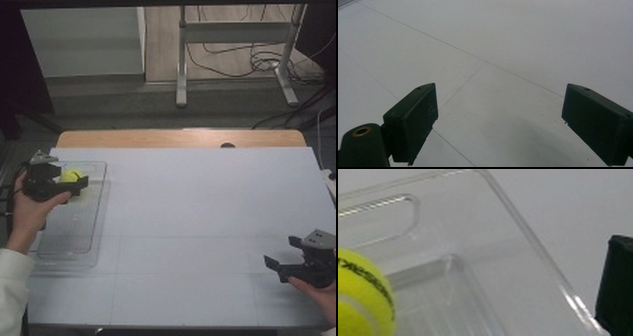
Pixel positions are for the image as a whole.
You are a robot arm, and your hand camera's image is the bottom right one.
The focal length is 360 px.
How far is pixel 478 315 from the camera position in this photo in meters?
0.225

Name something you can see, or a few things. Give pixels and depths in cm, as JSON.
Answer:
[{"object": "tennis ball", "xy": [342, 315], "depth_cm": 14.1}]

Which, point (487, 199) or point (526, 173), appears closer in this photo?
point (487, 199)

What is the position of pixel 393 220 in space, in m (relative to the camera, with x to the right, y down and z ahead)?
(-0.067, -0.023, 0.254)

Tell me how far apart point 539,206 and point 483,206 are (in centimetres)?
5.7

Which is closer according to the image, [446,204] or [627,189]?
[446,204]

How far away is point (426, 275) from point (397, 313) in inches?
1.31

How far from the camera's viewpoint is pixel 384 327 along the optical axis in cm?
15.7

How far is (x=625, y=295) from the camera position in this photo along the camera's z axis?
0.095 metres

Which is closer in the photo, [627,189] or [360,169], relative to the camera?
[360,169]

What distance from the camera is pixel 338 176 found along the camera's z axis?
0.908 feet

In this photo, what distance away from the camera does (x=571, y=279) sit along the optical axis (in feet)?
0.846

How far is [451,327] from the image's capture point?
0.217 m

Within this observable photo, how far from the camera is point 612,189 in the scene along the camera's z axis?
32.2cm

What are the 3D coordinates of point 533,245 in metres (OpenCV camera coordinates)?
(0.021, -0.003, 0.168)

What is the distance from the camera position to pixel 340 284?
0.475 feet

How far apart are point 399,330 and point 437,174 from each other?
9.3 cm

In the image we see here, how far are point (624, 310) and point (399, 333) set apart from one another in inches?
5.73
